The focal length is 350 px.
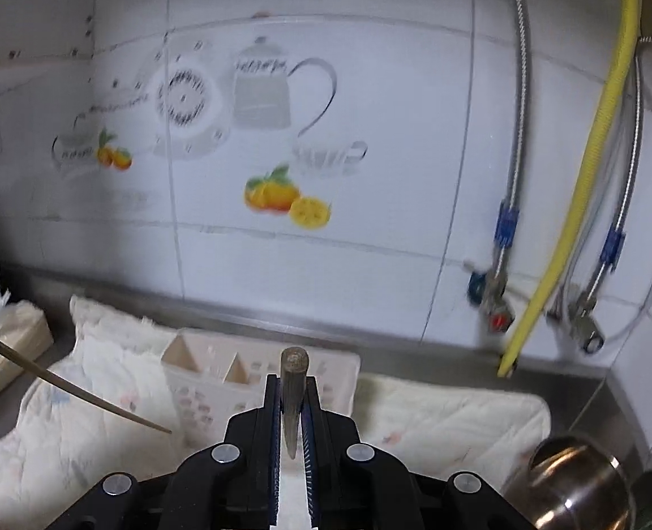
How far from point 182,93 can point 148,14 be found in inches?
4.93

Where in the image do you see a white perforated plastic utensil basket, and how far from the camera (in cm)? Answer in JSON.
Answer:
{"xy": [202, 396], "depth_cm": 31.0}

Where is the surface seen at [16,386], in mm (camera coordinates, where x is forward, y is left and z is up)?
(387, 517, -193)

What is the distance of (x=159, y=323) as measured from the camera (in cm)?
45.4

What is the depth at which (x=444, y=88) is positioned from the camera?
0.993 ft

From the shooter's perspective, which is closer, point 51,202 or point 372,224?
point 372,224

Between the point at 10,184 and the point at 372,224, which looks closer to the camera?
the point at 372,224

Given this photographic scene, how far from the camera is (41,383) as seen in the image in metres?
0.373

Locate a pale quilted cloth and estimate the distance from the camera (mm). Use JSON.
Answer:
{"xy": [446, 413], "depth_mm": 414}

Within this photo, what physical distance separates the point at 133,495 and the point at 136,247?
1.528 ft

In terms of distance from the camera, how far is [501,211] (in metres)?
0.318

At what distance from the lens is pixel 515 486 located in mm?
289

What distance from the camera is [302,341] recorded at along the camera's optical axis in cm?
43.3

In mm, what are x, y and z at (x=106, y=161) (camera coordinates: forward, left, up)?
(396, 294, 151)

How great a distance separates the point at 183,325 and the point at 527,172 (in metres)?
0.471

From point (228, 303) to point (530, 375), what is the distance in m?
0.425

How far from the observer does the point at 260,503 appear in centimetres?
5.9

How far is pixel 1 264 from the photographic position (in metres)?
0.510

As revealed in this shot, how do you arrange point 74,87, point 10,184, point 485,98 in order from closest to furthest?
point 485,98 → point 74,87 → point 10,184
